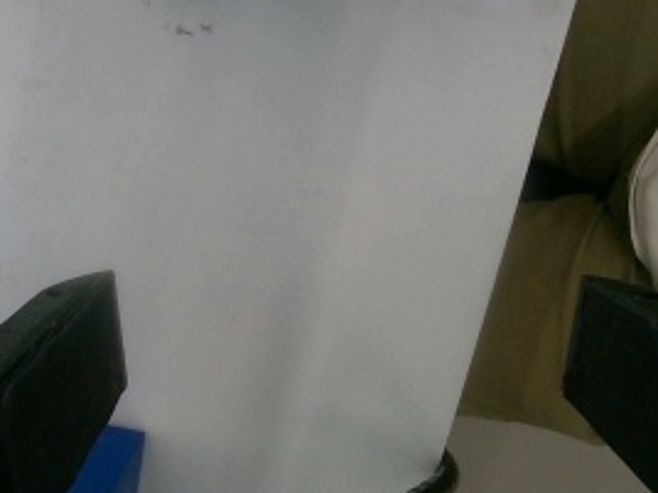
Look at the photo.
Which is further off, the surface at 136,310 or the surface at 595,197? The surface at 595,197.
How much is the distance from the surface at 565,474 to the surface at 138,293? About 69.8 centimeters apart.
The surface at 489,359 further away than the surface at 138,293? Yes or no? Yes
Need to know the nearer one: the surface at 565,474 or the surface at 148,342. The nearer one is the surface at 148,342.
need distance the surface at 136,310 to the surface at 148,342 Looks like 1.6 centimeters.
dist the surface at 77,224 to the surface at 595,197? roughly 36.6 centimeters
